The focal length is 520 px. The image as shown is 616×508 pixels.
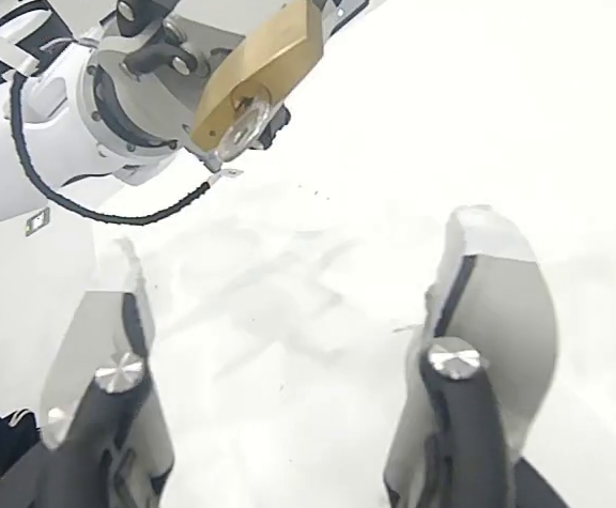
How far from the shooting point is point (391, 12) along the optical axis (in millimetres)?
621

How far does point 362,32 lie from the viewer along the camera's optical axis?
2.041 ft

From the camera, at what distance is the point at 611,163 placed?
37.5 cm

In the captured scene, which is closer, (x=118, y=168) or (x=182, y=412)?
(x=118, y=168)

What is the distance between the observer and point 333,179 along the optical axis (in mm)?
486

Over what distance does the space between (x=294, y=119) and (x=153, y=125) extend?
1.140 ft

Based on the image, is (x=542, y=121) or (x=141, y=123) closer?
(x=141, y=123)

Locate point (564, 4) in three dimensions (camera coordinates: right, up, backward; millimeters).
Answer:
(242, 235, -496)

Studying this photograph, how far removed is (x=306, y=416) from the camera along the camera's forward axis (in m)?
0.352

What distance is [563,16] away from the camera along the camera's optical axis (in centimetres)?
48.6

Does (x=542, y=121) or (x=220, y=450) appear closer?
(x=220, y=450)

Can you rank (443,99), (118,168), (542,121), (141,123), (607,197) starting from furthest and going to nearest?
(443,99), (542,121), (607,197), (118,168), (141,123)

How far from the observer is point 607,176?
0.370m

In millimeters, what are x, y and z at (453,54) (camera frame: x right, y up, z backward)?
(146, 200, -522)

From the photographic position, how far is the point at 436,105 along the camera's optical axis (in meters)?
0.487

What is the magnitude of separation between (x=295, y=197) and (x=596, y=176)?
0.242 meters

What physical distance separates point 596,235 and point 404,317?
132 millimetres

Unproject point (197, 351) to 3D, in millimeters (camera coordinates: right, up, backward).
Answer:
(-92, -82, -428)

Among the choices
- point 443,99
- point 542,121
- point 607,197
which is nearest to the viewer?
point 607,197

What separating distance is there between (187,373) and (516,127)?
1.098 ft

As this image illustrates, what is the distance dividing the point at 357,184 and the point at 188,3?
1.034ft

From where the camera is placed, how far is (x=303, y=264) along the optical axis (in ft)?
1.437

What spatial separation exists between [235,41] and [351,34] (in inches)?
20.44
